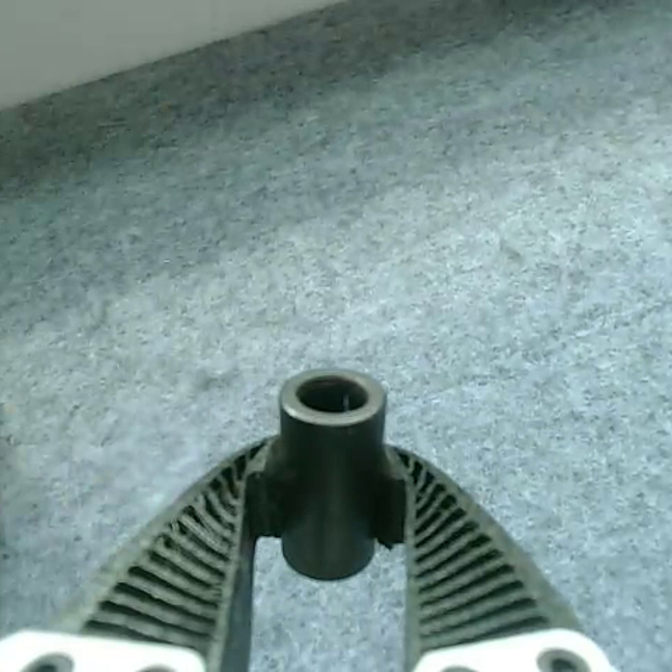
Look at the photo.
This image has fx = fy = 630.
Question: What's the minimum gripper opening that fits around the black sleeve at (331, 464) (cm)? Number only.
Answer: 2.3

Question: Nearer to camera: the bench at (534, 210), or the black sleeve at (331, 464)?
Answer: black sleeve

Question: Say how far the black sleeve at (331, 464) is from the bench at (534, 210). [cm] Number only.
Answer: 20.4

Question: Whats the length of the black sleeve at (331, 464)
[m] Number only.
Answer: 0.038

